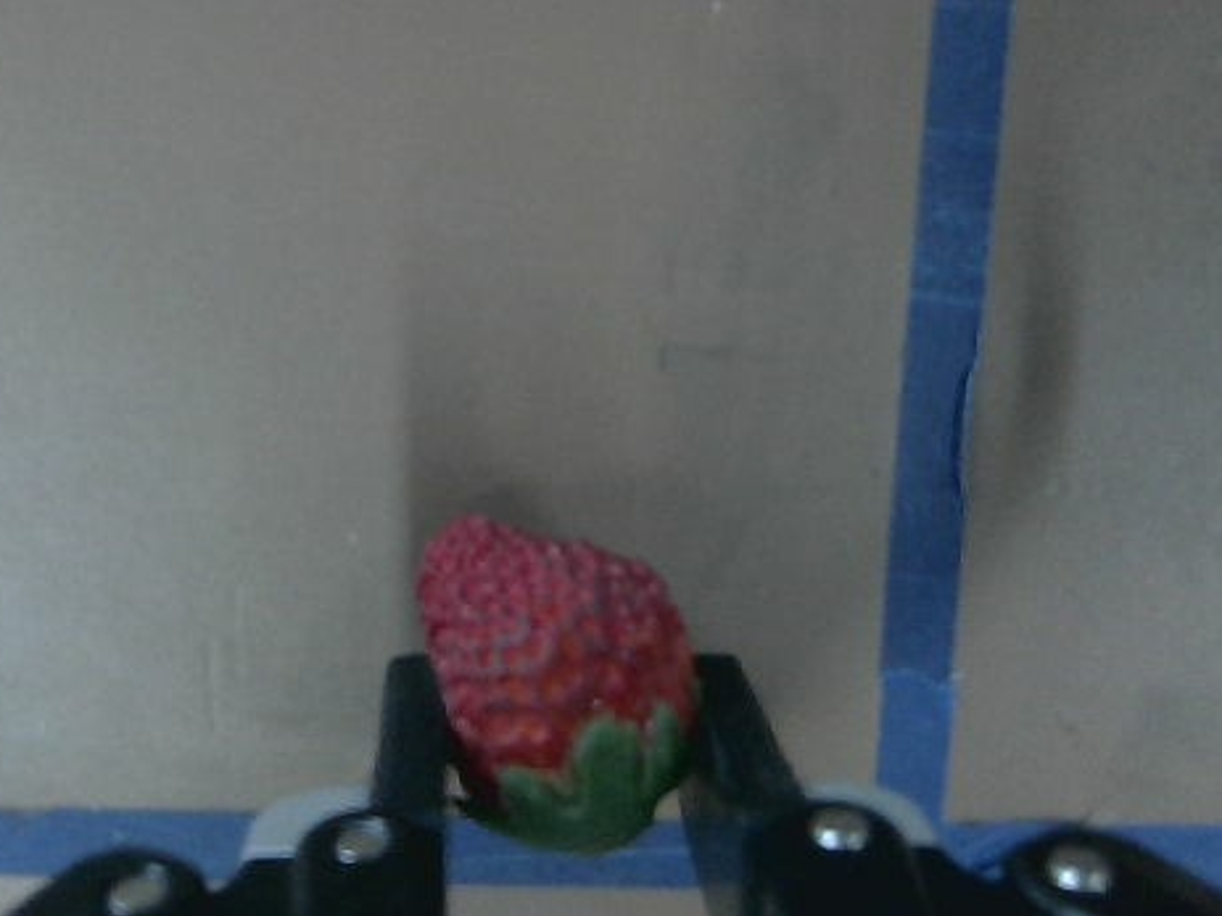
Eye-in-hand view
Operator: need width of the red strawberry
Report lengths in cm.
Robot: about 2.9 centimeters
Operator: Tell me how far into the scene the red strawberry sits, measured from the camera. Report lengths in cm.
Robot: about 13.4 centimeters
